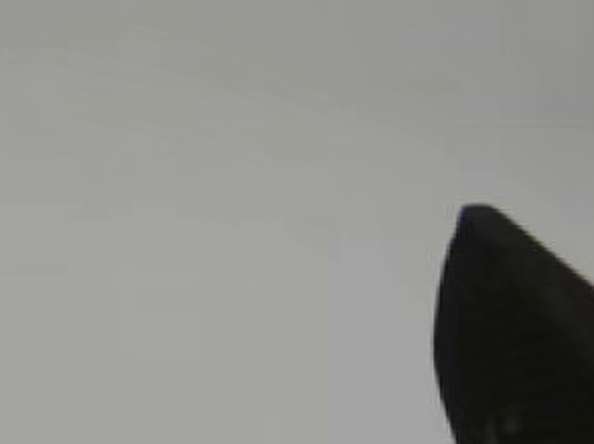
Depth estimate for the point at column 7, row 74, please. Answer: ~0.379 m.
Checking: how far is the point at column 305, row 55 from my camera right now? Answer: ~0.416 m.
what is distance of the point at column 45, row 374 to the camera Answer: ~0.328 m.
Give an estimate of the distance between the point at column 315, row 323 and the point at column 45, row 374. Answer: ~0.094 m.
What distance separates the point at column 23, row 254 from the camera? Answer: ~0.345 m.
Which is more close to camera, the point at column 96, row 378 or the point at column 41, row 55? Answer: The point at column 96, row 378.
